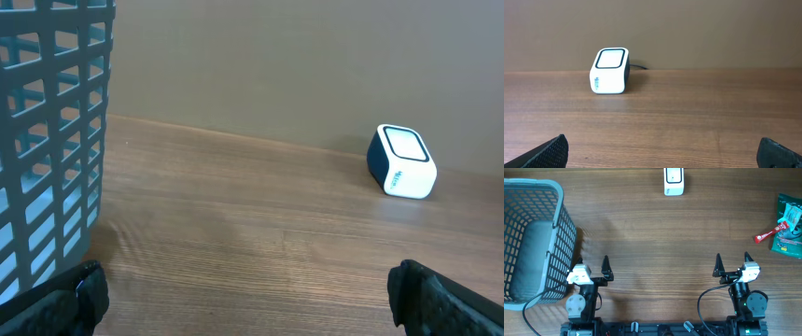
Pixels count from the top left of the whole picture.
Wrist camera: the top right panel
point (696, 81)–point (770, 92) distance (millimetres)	188
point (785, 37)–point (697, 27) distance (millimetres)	261
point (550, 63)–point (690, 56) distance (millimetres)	469
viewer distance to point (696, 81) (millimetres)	551
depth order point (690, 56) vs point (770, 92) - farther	point (690, 56)
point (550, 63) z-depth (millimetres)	676
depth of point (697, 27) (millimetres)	565
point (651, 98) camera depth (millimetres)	490
